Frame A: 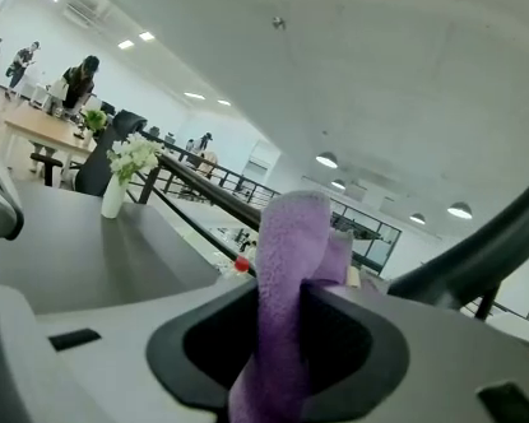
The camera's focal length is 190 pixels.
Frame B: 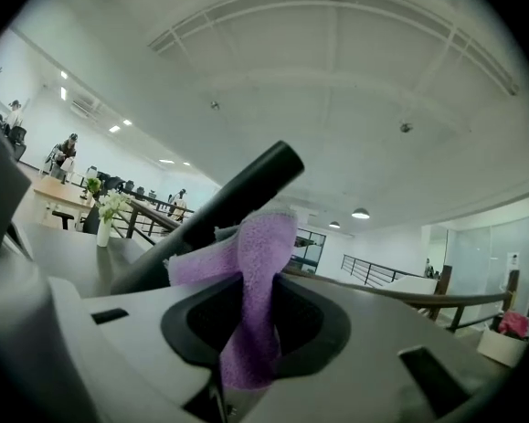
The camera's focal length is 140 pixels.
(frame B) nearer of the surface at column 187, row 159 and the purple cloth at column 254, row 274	The purple cloth at column 254, row 274.
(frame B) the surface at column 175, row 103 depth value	1.9 meters.
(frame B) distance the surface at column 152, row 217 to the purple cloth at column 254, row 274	1.2 meters.
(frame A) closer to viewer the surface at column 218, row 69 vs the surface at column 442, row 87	The surface at column 442, row 87.
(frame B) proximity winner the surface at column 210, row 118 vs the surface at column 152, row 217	The surface at column 152, row 217.
